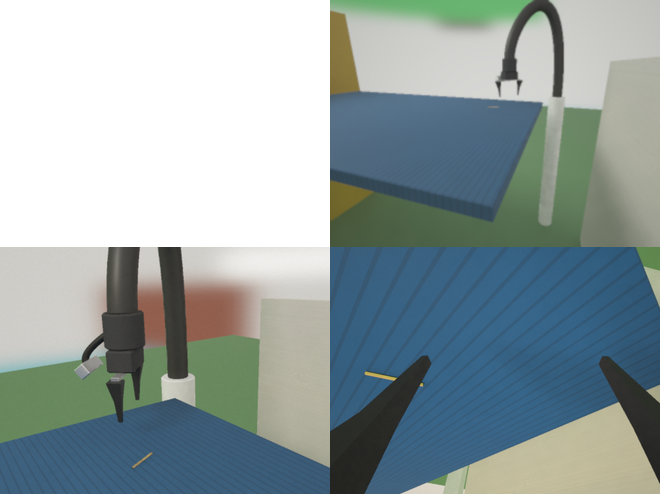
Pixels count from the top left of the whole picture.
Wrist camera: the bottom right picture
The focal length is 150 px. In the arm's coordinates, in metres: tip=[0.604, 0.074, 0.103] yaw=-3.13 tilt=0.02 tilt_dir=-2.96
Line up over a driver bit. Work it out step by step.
Driver bit: pixel (384, 376)
Where the gripper would land: (514, 329)
Gap right in the picture ≈ -0.130 m
Gap up in the picture ≈ -0.051 m
Picture right, in the arm's axes = (cos(yaw), sin(yaw)) = (cos(-3.13), sin(-3.13)) = (-1.000, -0.012)
Picture up, in the arm's axes = (-sin(yaw), cos(yaw)) = (0.012, -1.000)
Move = gap right · picture right + gap up · picture up = -0.130 · (-1.000, -0.012) + (-0.051) · (0.012, -1.000) = (0.129, 0.053) m
New position = tip + move = (0.604, 0.074) + (0.129, 0.053) = (0.733, 0.127) m
Length of the move = √(0.129² + 0.053²) = 0.139 m
Lined up before moving (within 0.02 m)? 0.139 ≥ 0.02, so no
